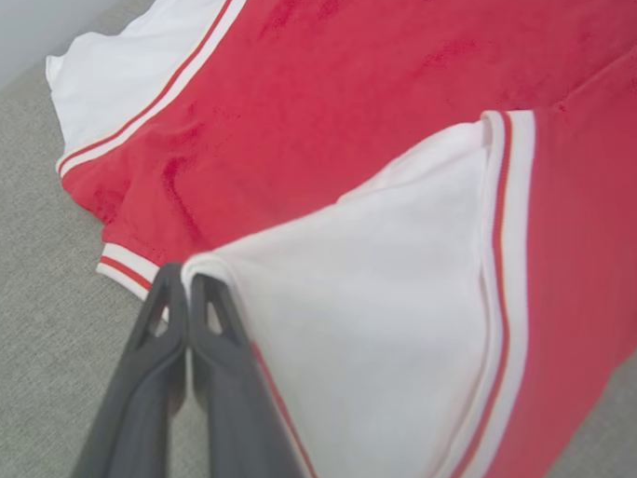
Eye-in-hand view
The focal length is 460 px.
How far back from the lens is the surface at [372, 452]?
6.4 in, roughly.
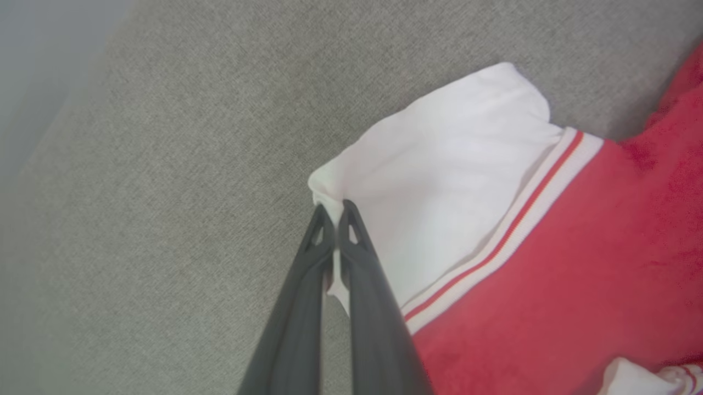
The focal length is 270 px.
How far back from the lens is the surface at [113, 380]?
7.4 in, roughly.
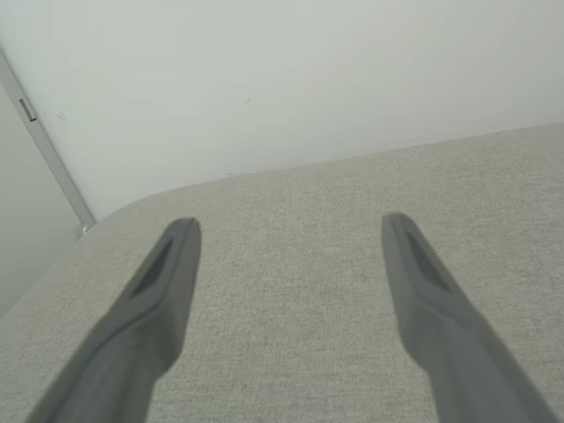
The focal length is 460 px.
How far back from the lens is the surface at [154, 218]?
19.7 in, roughly.
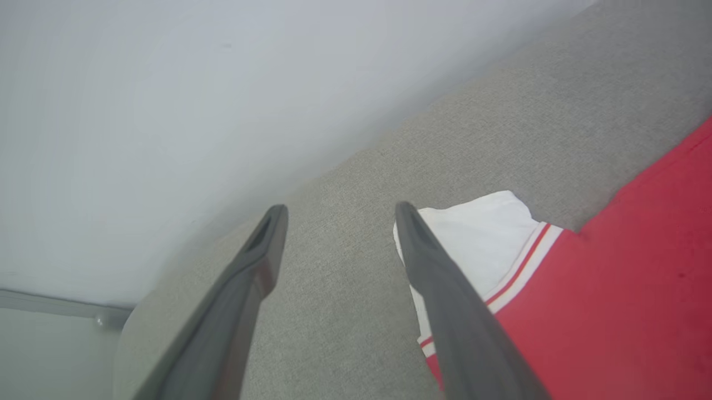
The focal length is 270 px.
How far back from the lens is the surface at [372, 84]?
18.4 in, roughly.
